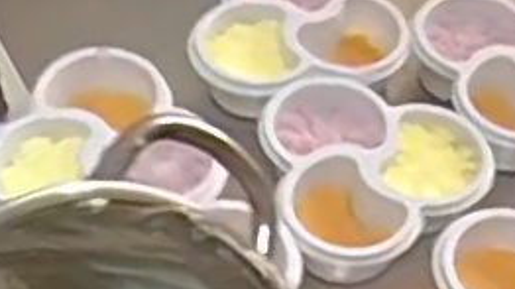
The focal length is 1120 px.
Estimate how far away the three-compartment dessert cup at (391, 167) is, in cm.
70.3
